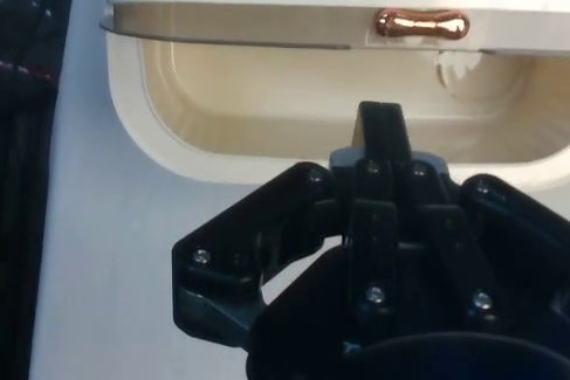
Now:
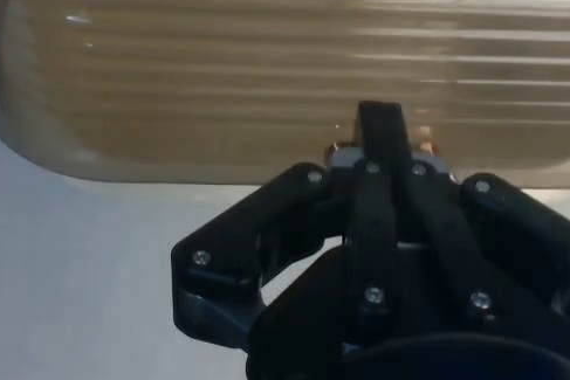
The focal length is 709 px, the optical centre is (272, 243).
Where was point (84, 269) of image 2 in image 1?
[156, 259]
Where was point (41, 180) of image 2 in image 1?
[125, 183]
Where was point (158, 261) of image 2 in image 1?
hidden
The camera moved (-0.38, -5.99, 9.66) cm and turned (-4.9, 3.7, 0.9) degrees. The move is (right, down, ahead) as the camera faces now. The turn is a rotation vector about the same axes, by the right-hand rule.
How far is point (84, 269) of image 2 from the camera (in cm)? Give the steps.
Same point in image 1: (156, 259)
Lens distortion: small
With the camera's turn undone = (156, 259) rotated by (4.9, -3.7, -0.9) degrees = (108, 200)
Disparity in y = 200 − 269 = -69 px
Pixels from centre = 200 − 243 = -43 px
Depth = (focal length × move down − pixels from centre × move ahead) / disparity = (709 × (-5.99) − (-43) × 9.66) / (-69) = (-4246.91 − (-415.38)) / (-69) = -3831.53 / (-69) = 55.5 cm
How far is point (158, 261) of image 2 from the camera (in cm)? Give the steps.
Same point in image 1: hidden, so can't triangulate
Depth by eye ≈ 56.0 cm
